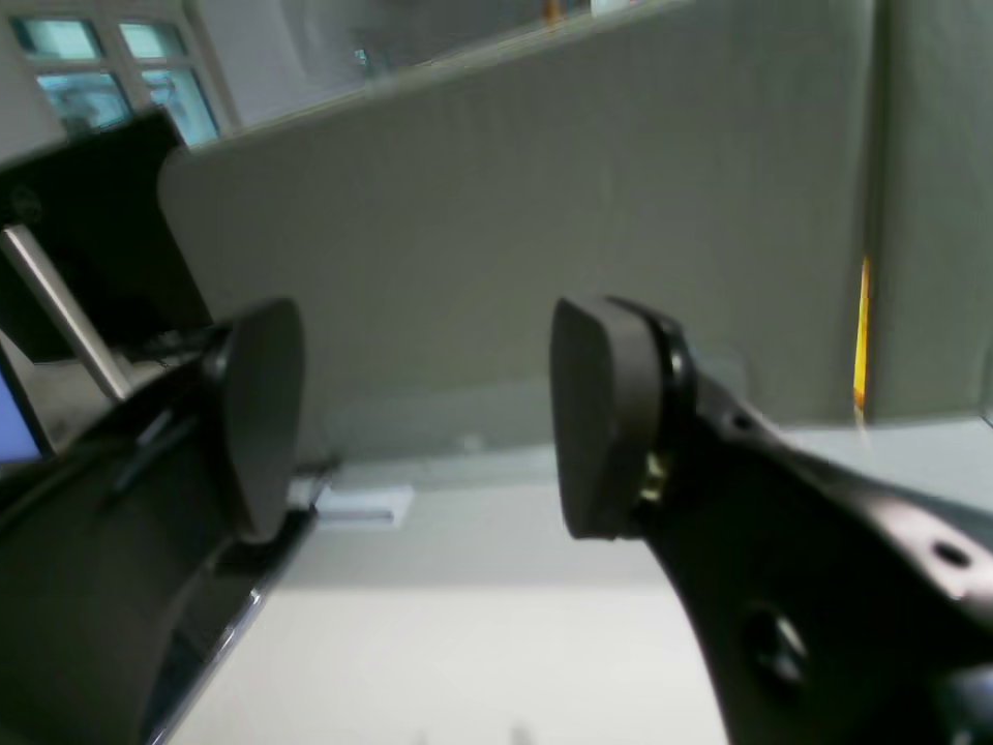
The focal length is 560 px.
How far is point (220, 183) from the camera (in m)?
0.666
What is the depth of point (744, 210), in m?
0.549
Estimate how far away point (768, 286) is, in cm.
57.8
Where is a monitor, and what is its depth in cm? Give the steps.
Pixel: (74, 189)
Endpoints: (50, 148), (123, 351)
Size in pixels = √((123 - 50)² + (351 - 148)²) = 216 px
Real size ≈ 42.5 cm
Distance from the camera = focal length · real size / size in pixels = 560 · 42.5 / 216 = 110.2 cm
